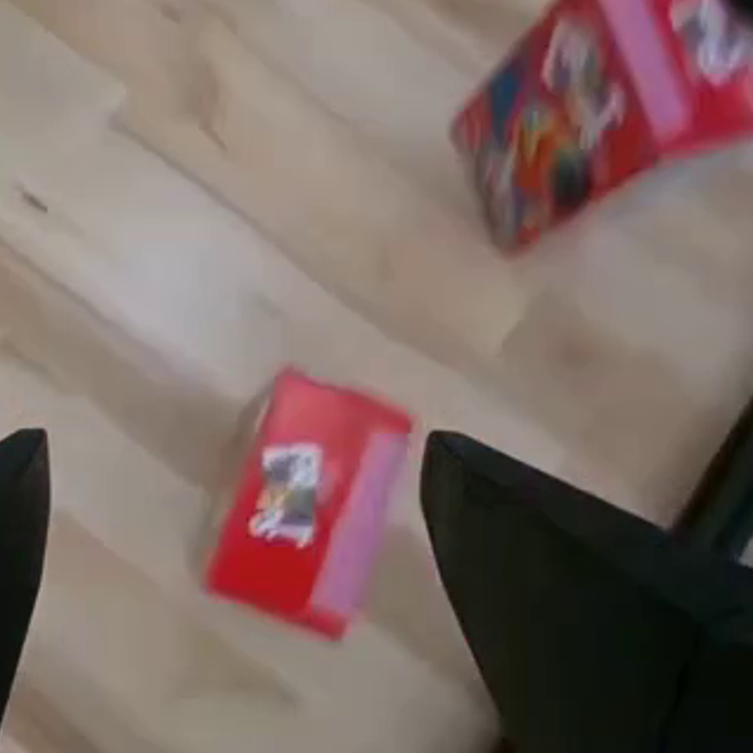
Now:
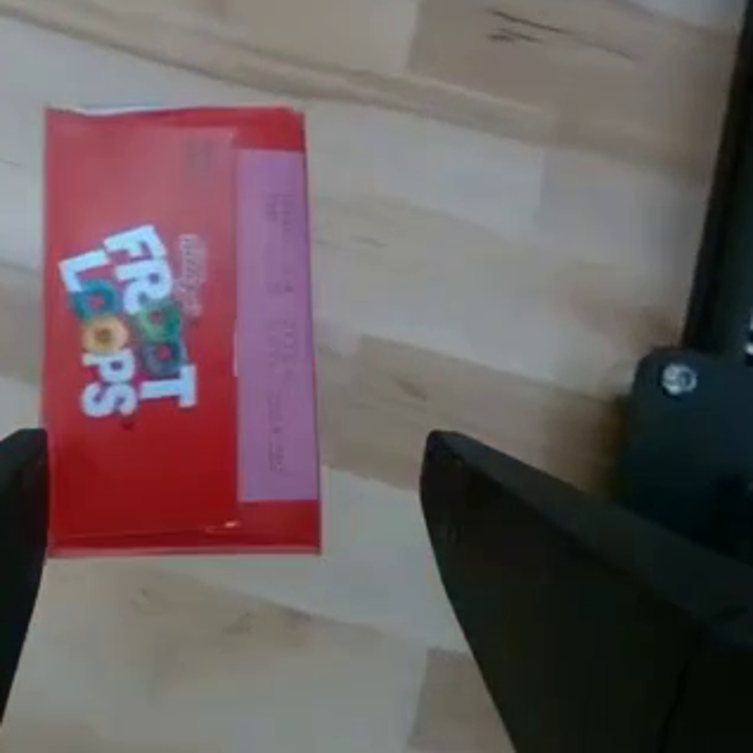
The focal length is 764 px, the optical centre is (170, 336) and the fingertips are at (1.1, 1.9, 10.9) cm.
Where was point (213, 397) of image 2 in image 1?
[315, 547]
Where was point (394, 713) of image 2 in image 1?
out of view
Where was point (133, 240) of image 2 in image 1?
[306, 451]
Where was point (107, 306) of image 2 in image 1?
[279, 480]
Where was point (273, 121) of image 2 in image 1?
[397, 420]
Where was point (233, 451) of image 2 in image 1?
[321, 575]
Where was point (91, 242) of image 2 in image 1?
[283, 443]
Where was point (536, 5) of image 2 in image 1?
[602, 346]
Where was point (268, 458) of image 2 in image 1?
[331, 587]
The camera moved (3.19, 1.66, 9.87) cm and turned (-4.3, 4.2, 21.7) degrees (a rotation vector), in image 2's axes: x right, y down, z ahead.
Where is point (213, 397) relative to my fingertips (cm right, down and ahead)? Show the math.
Same point in image 1: (315, 547)
Lens distortion: small
Corrected for the turn = (315, 547) rotated by (4.3, -4.2, -21.7) degrees = (312, 429)
Parallax in x = 312 - 213 = 99 px
Pixels from centre = 312 - 170 = 142 px
Depth = (focal length * move right - pixels from centre * move ahead) / parallax = (764 * 3.19 - 142 * 9.87) / 99 = (2437.16 - 1401.54) / 99 = 1035.62 / 99 = 10.5 cm
Right of the camera = (x - centre x) * depth / focal length = (213 - 170) * 10.5 / 764 = 0.6 cm
Down from the camera = (y - centre y) * depth / focal length = (397 - 336) * 10.5 / 764 = 0.8 cm
From the fingertips = (right, down, depth) - fingertips = (0.6, 0.8, 10.5) - (1.1, 1.9, 10.9) = (-0.5, -1.1, -0.4) cm
Between the fingers? maybe
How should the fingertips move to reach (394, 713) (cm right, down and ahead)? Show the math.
Same point in image 1: out of view, so can't triangulate
Depth ~ 20.0 cm
Right of the camera = (x - centre x) * depth / focal length = (394 - 170) * 20.0 / 764 = 5.9 cm
Down from the camera = (y - centre y) * depth / focal length = (713 - 336) * 20.0 / 764 = 9.9 cm
From the fingertips = (right, down, depth) - fingertips = (5.9, 9.9, 20.0) - (1.1, 1.9, 10.9) = (4.8, 8.0, 9.1) cm
Between the fingers? no
